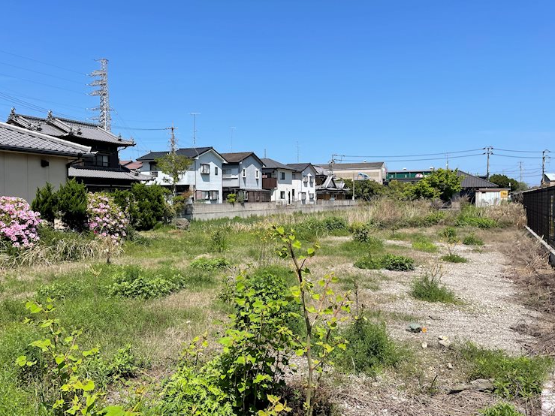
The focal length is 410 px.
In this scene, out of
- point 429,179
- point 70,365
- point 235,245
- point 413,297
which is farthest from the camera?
point 429,179

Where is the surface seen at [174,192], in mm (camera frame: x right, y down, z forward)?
(-6309, -938, 24885)

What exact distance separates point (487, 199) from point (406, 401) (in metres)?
36.5

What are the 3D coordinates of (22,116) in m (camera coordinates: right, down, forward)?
(-14.57, -5.20, 23.14)

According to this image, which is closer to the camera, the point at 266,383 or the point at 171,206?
the point at 266,383

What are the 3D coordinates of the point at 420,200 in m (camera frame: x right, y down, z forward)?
(7.98, -0.39, 22.81)

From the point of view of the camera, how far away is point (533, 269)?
7.67m

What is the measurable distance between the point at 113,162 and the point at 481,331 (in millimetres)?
25095

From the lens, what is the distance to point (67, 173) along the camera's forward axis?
12501mm

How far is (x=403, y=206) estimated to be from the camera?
19.4 m

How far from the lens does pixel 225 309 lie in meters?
4.88

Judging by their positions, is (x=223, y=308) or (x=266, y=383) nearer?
(x=266, y=383)

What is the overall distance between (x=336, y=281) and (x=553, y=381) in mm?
2209

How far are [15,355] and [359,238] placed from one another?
32.6 ft

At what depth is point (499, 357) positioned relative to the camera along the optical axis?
3.45 m

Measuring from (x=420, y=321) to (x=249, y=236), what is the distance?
327 inches

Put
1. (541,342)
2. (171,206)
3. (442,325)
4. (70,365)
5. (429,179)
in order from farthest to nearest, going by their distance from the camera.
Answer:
(429,179) > (171,206) > (442,325) > (541,342) > (70,365)

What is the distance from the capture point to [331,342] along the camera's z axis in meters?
2.77

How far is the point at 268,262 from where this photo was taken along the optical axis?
822 centimetres

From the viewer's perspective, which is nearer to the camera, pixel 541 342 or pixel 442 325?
pixel 541 342

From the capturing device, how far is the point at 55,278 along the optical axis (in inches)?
256

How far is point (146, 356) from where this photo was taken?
347cm

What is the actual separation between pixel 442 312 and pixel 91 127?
88.8ft
